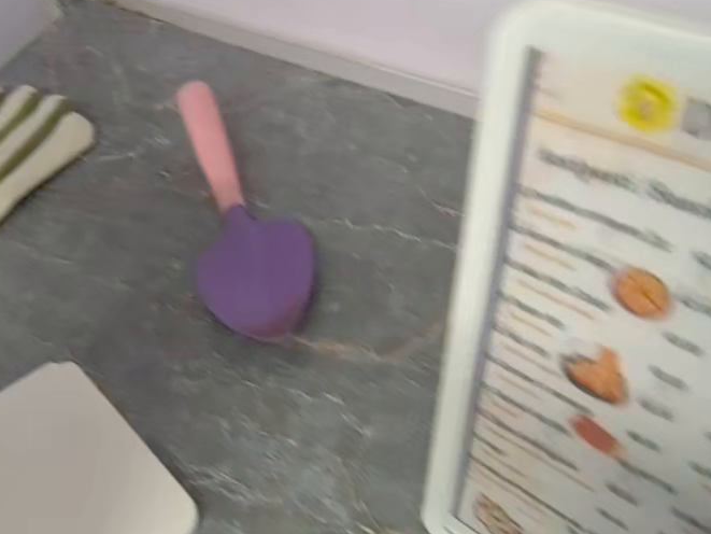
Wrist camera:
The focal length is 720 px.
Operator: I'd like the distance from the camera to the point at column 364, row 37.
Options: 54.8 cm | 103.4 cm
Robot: 54.8 cm
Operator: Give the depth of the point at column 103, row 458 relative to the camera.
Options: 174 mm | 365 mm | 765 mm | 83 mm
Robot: 365 mm
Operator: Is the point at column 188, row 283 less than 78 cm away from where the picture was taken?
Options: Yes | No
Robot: Yes
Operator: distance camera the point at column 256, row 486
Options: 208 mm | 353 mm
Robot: 353 mm
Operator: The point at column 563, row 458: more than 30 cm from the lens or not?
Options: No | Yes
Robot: No
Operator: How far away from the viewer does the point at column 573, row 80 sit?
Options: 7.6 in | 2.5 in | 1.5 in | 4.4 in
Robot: 7.6 in
